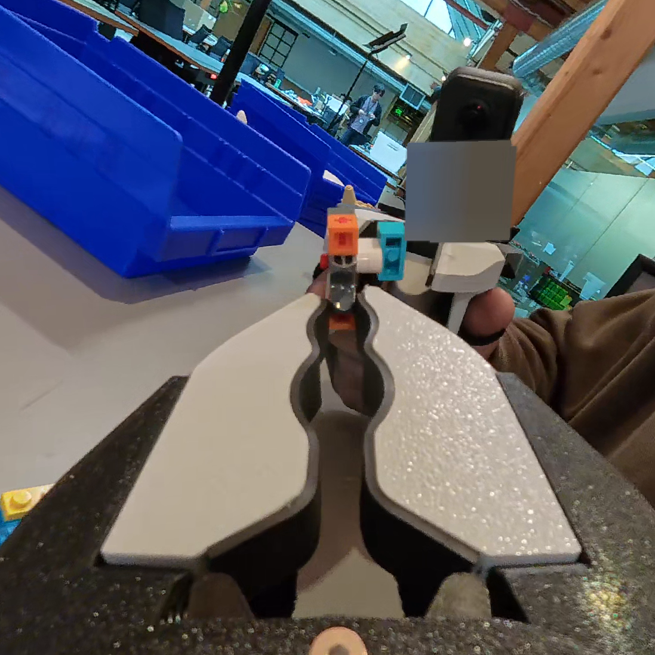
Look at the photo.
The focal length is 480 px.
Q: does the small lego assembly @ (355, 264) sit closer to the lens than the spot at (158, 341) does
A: yep
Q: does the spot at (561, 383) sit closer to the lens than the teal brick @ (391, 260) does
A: nope
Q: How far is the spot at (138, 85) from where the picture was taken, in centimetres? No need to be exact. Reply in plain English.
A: The spot at (138, 85) appears at a camera distance of 49 cm.
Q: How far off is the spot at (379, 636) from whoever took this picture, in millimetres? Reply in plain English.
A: From the viewpoint of this photo, the spot at (379, 636) is 51 mm away.
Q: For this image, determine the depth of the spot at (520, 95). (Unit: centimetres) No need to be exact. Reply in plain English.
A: Seen from the camera, the spot at (520, 95) lies at a depth of 25 cm.
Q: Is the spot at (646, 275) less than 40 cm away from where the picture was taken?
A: nope
